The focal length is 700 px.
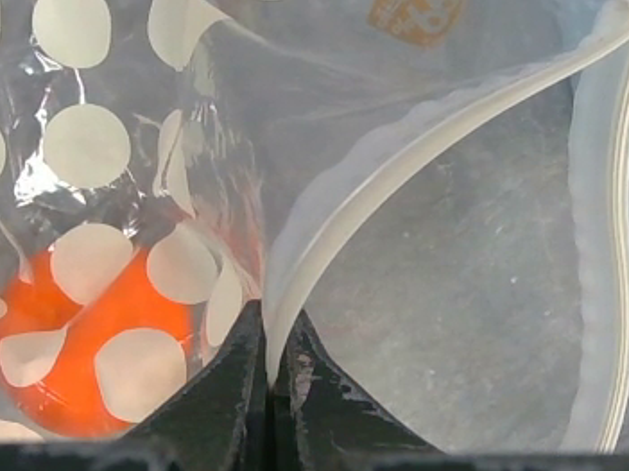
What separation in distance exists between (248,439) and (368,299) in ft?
0.873

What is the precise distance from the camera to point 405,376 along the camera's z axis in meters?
0.352

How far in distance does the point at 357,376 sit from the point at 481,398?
0.067 metres

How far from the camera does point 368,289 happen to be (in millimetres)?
346

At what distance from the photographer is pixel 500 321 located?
1.192ft

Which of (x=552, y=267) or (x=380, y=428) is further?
(x=552, y=267)

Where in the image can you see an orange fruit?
(85, 348)

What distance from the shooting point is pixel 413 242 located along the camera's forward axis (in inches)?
13.82

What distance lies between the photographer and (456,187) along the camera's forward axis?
0.355 meters

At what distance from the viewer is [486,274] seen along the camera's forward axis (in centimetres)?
36.1

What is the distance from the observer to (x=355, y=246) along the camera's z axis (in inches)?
13.55

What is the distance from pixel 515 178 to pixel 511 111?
34mm

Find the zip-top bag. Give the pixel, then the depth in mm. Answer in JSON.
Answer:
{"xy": [416, 258], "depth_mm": 352}

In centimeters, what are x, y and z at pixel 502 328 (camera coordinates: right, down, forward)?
(9.6, 4.8, 36.4)

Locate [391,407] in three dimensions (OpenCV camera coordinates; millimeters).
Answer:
(38, 85, 351)

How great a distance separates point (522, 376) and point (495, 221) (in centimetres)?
8.2

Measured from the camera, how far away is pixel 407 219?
0.350 metres

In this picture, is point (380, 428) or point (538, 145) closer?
point (380, 428)
